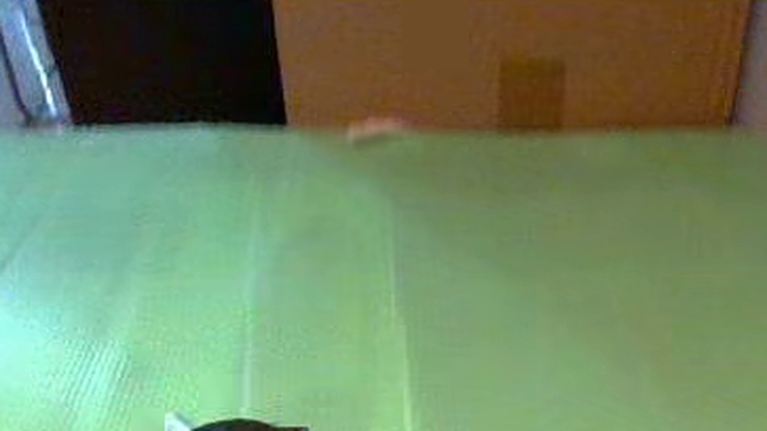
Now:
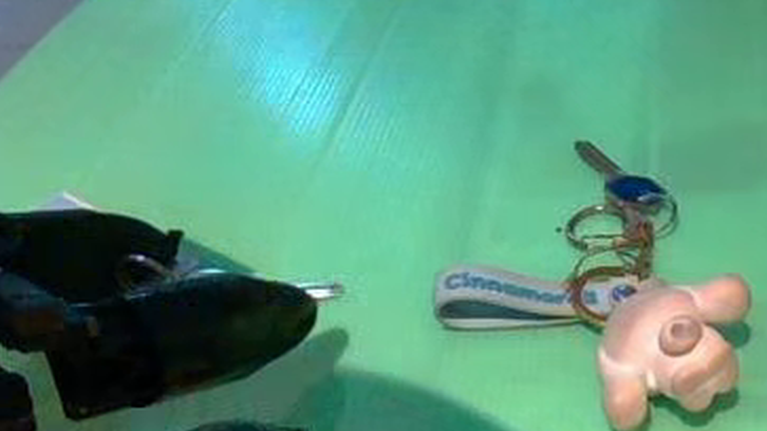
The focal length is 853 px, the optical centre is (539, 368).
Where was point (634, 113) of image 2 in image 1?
[230, 384]
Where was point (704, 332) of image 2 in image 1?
out of view
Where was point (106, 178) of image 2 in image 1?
out of view
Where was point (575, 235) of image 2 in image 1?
out of view
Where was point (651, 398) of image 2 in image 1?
out of view
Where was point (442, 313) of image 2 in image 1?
out of view
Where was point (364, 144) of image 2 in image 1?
out of view
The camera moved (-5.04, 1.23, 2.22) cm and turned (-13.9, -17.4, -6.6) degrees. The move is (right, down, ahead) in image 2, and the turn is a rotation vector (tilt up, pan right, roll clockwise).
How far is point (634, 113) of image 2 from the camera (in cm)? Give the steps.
In image 1: (230, 384)
Lens distortion: small
Corrected for the turn = (230, 384) rotated by (13.9, 17.4, 6.6) degrees = (510, 158)
Shift in x = 510 - 634 = -124 px
Pixels from centre = 510 - 539 = -29 px
Depth = (focal length * move right - pixels from centre * move ahead) / shift = (853 * (-5.04) - (-29) * 2.22) / (-124) = (-4299.12 - (-64.38)) / (-124) = -4234.74 / (-124) = 34.2 cm
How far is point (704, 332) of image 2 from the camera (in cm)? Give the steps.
In image 1: out of view, so can't triangulate
Depth by eye: about 22.9 cm
